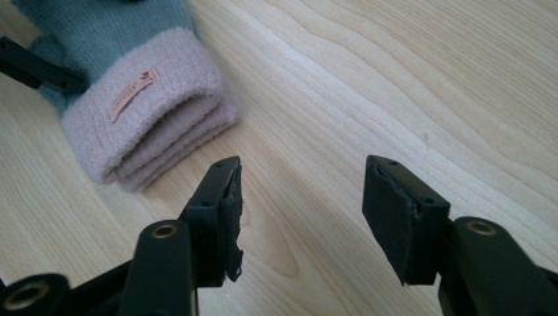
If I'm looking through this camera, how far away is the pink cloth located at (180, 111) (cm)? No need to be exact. 14 centimeters
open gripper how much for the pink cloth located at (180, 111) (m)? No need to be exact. 0.08 meters
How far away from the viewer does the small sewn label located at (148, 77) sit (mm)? 139 millimeters
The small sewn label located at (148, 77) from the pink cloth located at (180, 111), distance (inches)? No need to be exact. 1 inch
